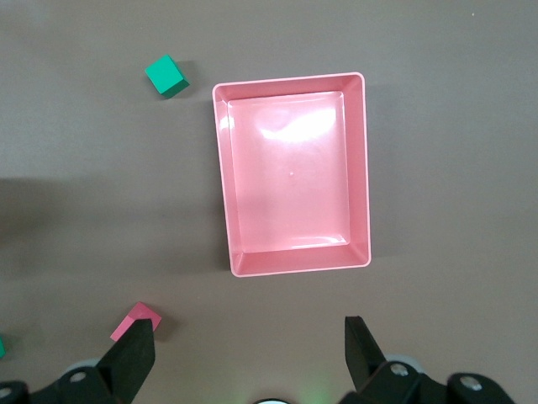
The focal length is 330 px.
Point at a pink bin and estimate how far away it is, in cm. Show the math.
Location: (362, 168)
Endpoints: (287, 78), (303, 271)
Span in the image = sqrt((303 - 287)^2 + (271 - 78)^2) = 194 px
Real span: about 32.4 cm
Depth = focal length * real span / span in the image = 330 * 32.4 / 194 = 55.1 cm
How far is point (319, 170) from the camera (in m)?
0.628
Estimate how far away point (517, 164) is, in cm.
62.9
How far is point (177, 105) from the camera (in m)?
0.608
